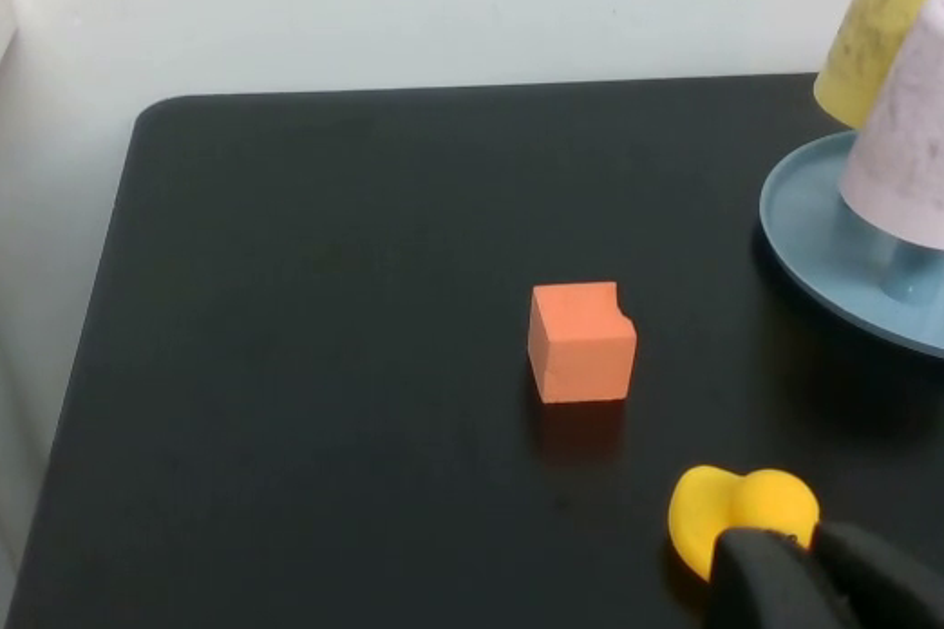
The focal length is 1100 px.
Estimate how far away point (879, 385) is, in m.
0.467
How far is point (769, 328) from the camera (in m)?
0.496
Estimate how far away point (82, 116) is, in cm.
67.1
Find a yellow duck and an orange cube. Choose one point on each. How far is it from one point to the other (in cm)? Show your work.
Yellow duck: at (715, 501), depth ≈ 39.4 cm
Orange cube: at (581, 342), depth ≈ 44.4 cm
Difference across the image ≈ 6.8 cm
Depth difference = 44.4 - 39.4 = 5.0 cm
Straight-line distance = √(difference across the image² + depth difference²) = √(6.8² + 5.0²) = 8.4 cm
